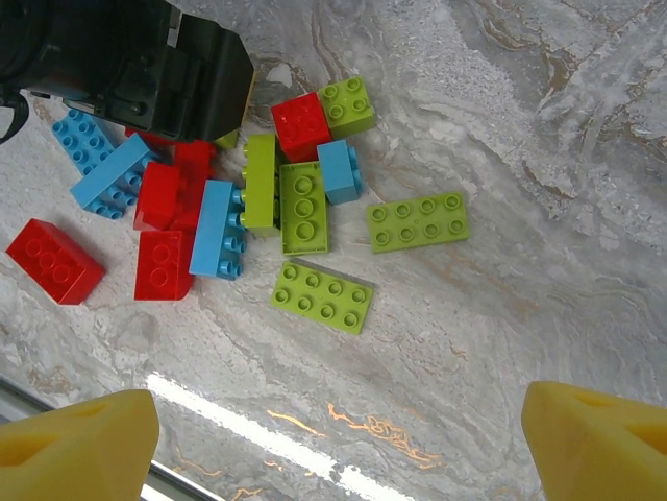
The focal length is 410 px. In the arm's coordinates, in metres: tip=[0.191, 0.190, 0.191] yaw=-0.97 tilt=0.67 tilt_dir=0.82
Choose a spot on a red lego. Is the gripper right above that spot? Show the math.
Red lego: at (49, 256)
Spot straight below the gripper: (384, 362)
Gap right in the picture: about -0.235 m
Gap up in the picture: about 0.076 m
Picture right, in the arm's axes = (cos(yaw), sin(yaw)) = (cos(-0.97), sin(-0.97)) = (0.565, -0.825)
Picture up, in the arm's axes = (-sin(yaw), cos(yaw)) = (0.825, 0.565)
Move = gap right * picture right + gap up * picture up = -0.235 * (0.565, -0.825) + 0.076 * (0.825, 0.565) = (-0.070, 0.237) m
New position = tip + move = (0.191, 0.190) + (-0.070, 0.237) = (0.121, 0.427) m
Distance to move = sqrt((-0.070)^2 + 0.237^2) = 0.247 m
Lined up (within 0.02 m)? 0.247 >= 0.02, so no
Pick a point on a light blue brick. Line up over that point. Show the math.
Light blue brick: at (219, 247)
Spot straight below the gripper: (384, 362)
Gap right in the picture: about -0.100 m
Gap up in the picture: about 0.073 m
Picture right, in the arm's axes = (cos(yaw), sin(yaw)) = (cos(-0.97), sin(-0.97)) = (0.565, -0.825)
Picture up, in the arm's axes = (-sin(yaw), cos(yaw)) = (0.825, 0.565)
Move = gap right * picture right + gap up * picture up = -0.100 * (0.565, -0.825) + 0.073 * (0.825, 0.565) = (0.004, 0.124) m
New position = tip + move = (0.191, 0.190) + (0.004, 0.124) = (0.195, 0.314) m
Distance to move = sqrt(0.004^2 + 0.124^2) = 0.124 m
Already lined up (within 0.02 m)? 0.124 >= 0.02, so no
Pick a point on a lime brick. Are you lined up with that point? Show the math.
Lime brick: at (335, 302)
Spot straight below the gripper: (384, 362)
Gap right in the picture: about -0.029 m
Gap up in the picture: about 0.039 m
Picture right, in the arm's axes = (cos(yaw), sin(yaw)) = (cos(-0.97), sin(-0.97)) = (0.565, -0.825)
Picture up, in the arm's axes = (-sin(yaw), cos(yaw)) = (0.825, 0.565)
Move = gap right * picture right + gap up * picture up = -0.029 * (0.565, -0.825) + 0.039 * (0.825, 0.565) = (0.016, 0.046) m
New position = tip + move = (0.191, 0.190) + (0.016, 0.046) = (0.207, 0.236) m
Distance to move = sqrt(0.016^2 + 0.046^2) = 0.049 m
Lined up (within 0.02 m)? 0.049 >= 0.02, so no
